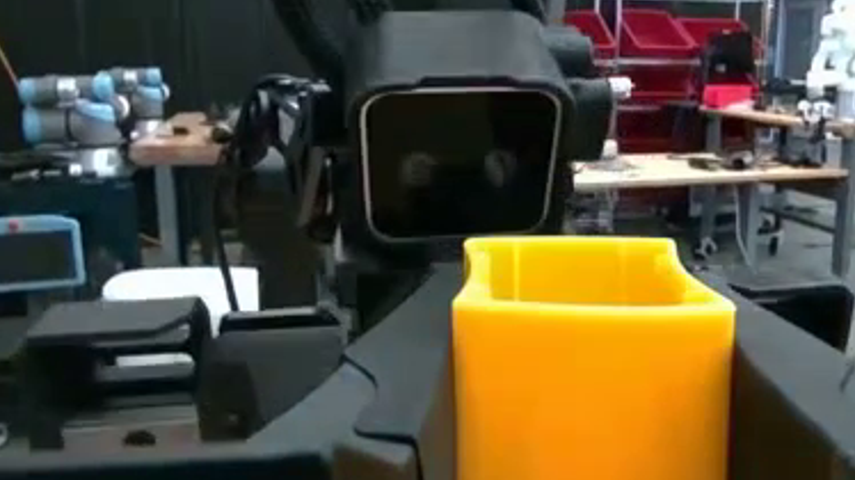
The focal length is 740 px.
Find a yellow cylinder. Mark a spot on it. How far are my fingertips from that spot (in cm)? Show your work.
Where the fingertips would meet: pixel (579, 303), depth ≈ 10.9 cm
Yellow cylinder: pixel (590, 330), depth ≈ 7.9 cm
Forward = object depth - fingertip depth = 7.9 - 10.9 = -3.0 cm
Right of the fingertips ≈ -0.2 cm
Down from the fingertips ≈ -0.2 cm
Distance = sqrt(forward^2 + right^2 + down^2) = sqrt((-3.0)^2 + (-0.2)^2 + (-0.2)^2) = 3.0 cm
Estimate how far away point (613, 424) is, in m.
0.079
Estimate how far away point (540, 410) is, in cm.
7.9
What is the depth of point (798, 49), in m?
5.049
